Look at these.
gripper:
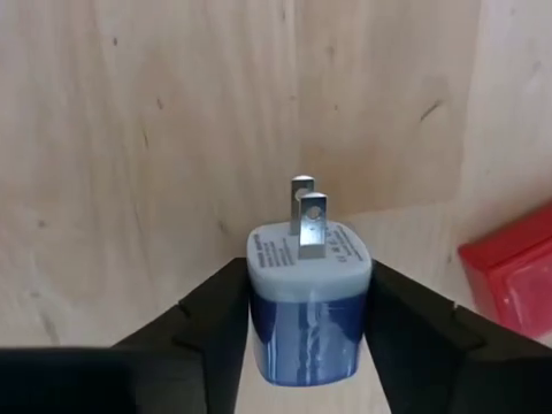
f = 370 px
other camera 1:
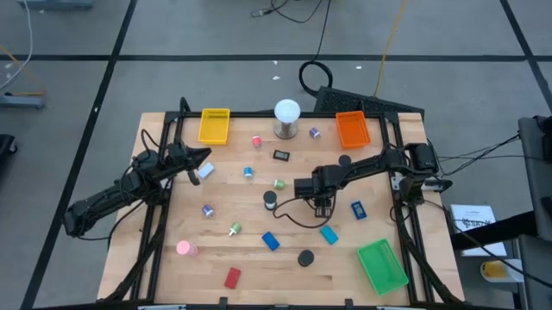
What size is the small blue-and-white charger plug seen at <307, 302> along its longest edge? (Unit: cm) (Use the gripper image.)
approx. 5.3cm

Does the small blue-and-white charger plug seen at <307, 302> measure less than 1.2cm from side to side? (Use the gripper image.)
nope

